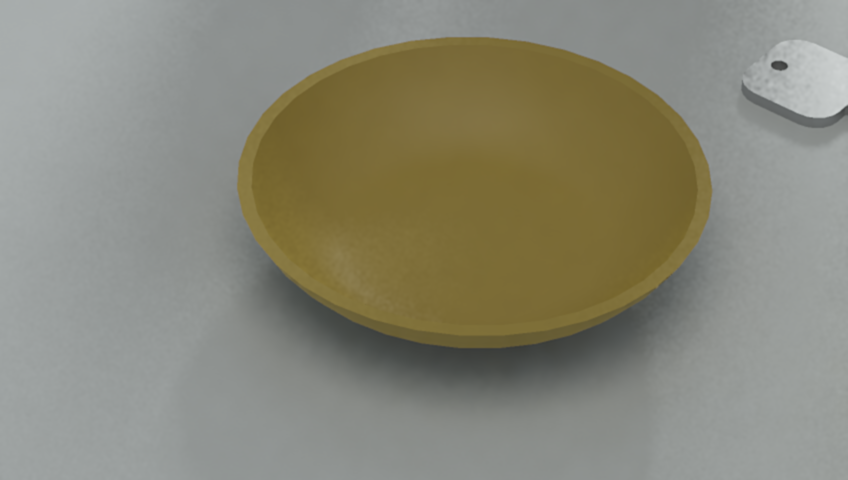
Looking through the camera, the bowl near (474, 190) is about 59.8 centimeters away.
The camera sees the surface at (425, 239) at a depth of 58.6 centimeters.
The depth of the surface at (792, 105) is 62.5 centimeters.
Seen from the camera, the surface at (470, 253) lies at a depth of 58.2 centimeters.
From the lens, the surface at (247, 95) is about 62.9 centimeters away.
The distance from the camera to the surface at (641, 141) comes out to 59.5 centimeters.
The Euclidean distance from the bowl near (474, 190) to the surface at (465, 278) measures 2.9 centimeters.
